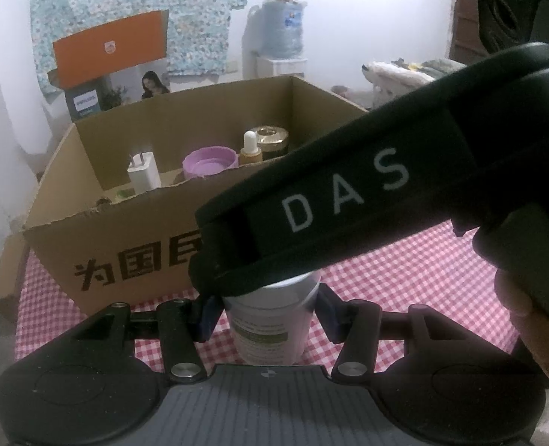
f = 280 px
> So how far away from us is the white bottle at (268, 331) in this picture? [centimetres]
11.8
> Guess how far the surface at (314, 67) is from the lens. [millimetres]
1806
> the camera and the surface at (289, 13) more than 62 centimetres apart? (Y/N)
Y.
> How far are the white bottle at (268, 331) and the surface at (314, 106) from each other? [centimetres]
28.7
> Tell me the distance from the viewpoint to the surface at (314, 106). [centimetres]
32.5
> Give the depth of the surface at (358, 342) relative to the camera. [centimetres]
7.5
